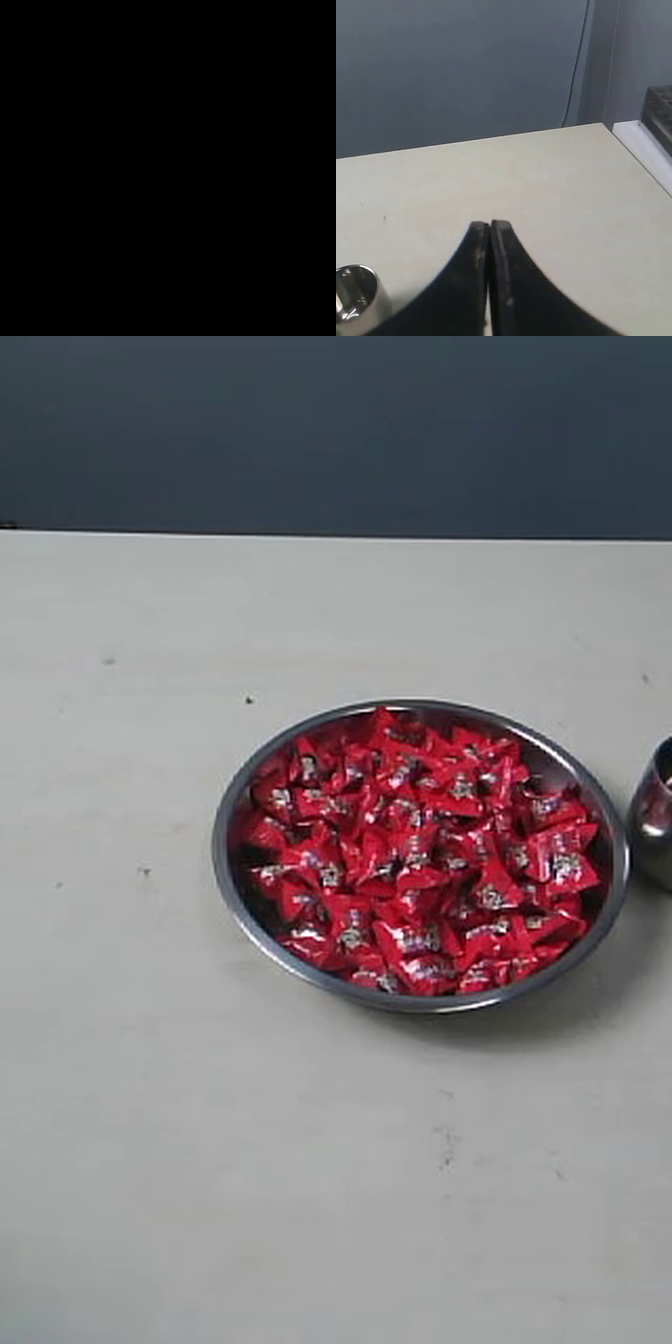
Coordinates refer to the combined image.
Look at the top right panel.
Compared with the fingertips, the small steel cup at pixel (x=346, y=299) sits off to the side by 15.6 cm left.
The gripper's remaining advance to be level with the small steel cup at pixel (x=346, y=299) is 20.3 cm.
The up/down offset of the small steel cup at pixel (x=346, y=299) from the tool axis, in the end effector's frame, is 21.2 cm down.
